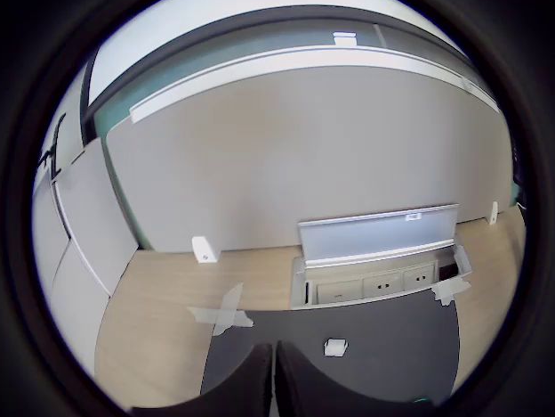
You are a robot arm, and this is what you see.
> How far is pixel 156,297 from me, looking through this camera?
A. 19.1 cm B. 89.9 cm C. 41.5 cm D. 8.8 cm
C.
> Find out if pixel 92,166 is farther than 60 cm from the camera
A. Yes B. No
B.
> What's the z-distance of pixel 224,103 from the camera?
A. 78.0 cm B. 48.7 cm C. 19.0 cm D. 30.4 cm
D.
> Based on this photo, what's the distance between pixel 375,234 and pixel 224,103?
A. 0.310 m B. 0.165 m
A.
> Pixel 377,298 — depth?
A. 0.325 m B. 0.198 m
A.
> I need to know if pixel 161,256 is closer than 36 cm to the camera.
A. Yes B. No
B.
